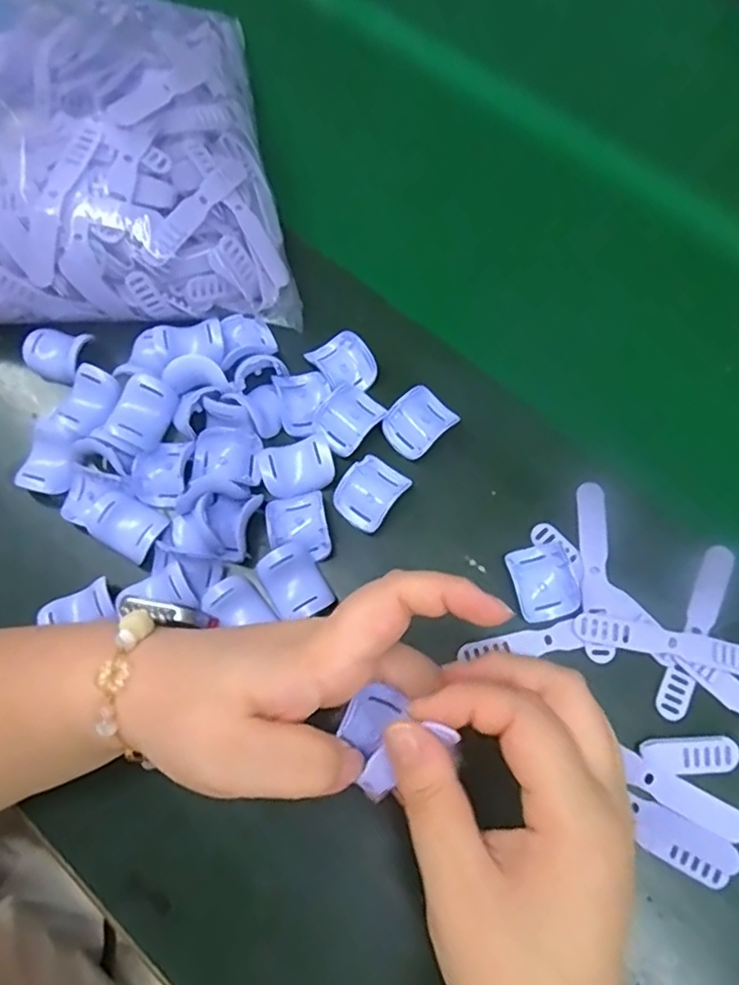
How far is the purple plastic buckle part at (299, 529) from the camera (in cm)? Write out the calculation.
Edges: (315, 491), (315, 561)
True span ≈ 3.8 cm
Apparent span = 561 − 491 = 70 px
Focal length ≈ 640 px
Distance = focal length × true span / apparent span = 640 × 3.8 / 70 = 34.7 cm
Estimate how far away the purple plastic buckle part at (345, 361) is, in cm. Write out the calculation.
Edges: (328, 341), (367, 390)
True span ≈ 3.6 cm
Apparent span = √((367 − 328)² + (390 − 341)²) = 63 px
Distance = focal length × true span / apparent span = 640 × 3.6 / 63 = 36.6 cm
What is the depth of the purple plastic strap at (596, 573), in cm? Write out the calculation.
Edges: (589, 482), (601, 665)
True span ≈ 9.5 cm
Apparent span = √((601 − 589)² + (665 − 482)²) = 183 px
Distance = focal length × true span / apparent span = 640 × 9.5 / 183 = 33.2 cm
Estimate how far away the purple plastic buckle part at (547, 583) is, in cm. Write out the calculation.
Edges: (533, 545), (556, 620)
True span ≈ 4.0 cm
Apparent span = √((556 − 533)² + (620 − 545)²) = 78 px
Distance = focal length × true span / apparent span = 640 × 4.0 / 78 = 32.8 cm
